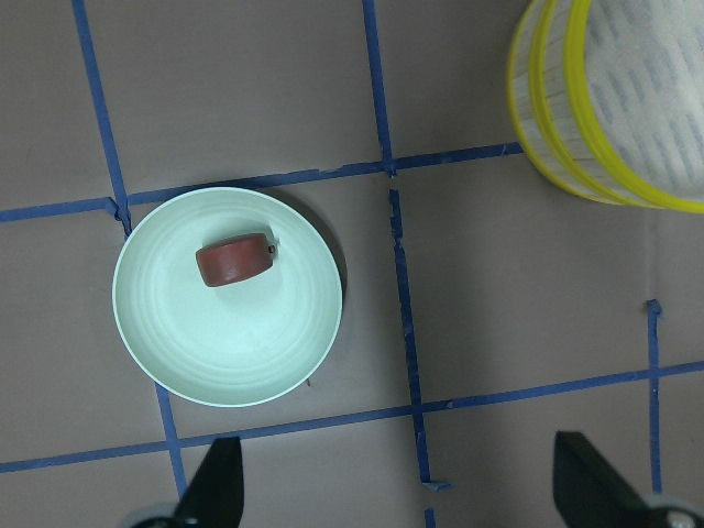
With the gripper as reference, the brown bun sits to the left.
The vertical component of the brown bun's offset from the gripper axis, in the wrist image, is 0.033 m up.
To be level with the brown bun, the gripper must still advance 0.269 m.
